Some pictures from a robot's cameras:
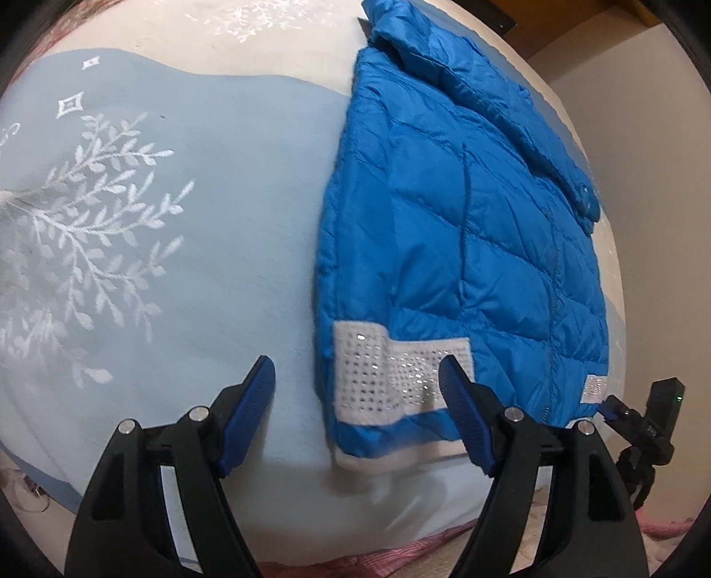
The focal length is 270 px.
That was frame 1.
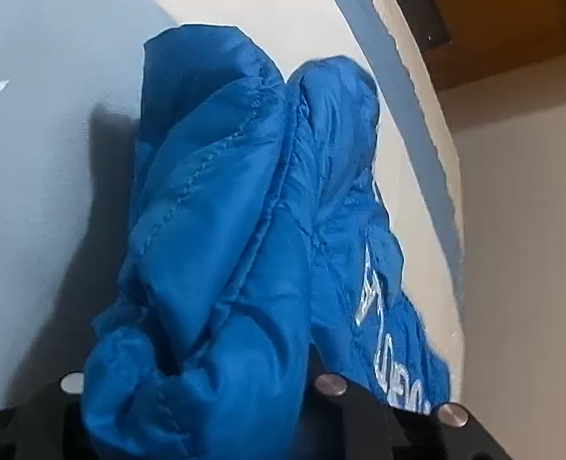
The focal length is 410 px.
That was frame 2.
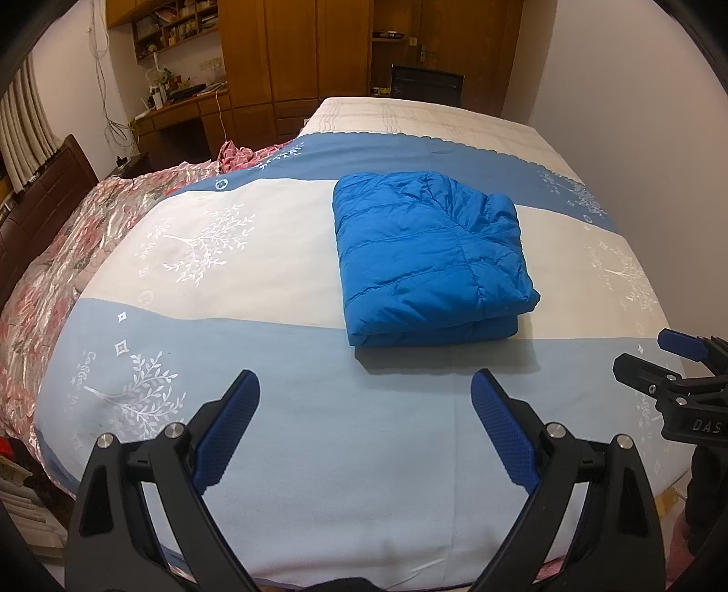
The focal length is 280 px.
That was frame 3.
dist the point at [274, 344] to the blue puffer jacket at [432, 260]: 0.219 m.
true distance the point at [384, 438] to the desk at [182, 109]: 2.670 m.
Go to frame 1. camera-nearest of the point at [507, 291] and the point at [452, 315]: The point at [452, 315].
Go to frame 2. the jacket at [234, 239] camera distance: 0.088 m.
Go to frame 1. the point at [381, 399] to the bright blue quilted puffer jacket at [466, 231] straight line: 0.134 m.
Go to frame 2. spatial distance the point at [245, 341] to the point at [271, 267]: 0.019 m.
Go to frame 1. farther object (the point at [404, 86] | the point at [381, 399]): The point at [404, 86].
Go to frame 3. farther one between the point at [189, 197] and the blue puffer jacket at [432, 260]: The point at [189, 197].
